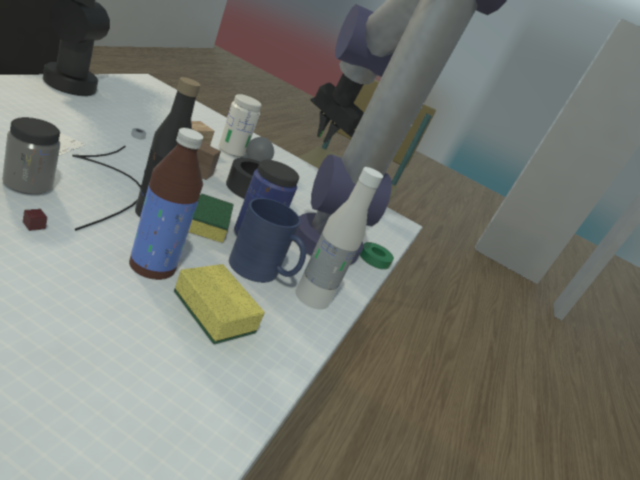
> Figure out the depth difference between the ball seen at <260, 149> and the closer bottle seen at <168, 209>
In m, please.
approximately 0.510 metres
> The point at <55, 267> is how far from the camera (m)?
approximately 0.636 metres
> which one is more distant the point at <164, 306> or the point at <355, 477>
the point at <355, 477>
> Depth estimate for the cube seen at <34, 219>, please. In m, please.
approximately 0.669 metres
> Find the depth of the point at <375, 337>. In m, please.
approximately 2.081 metres
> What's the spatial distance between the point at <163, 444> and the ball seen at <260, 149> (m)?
approximately 0.776 metres
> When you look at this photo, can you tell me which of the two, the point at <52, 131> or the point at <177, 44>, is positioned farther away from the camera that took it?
the point at <177, 44>
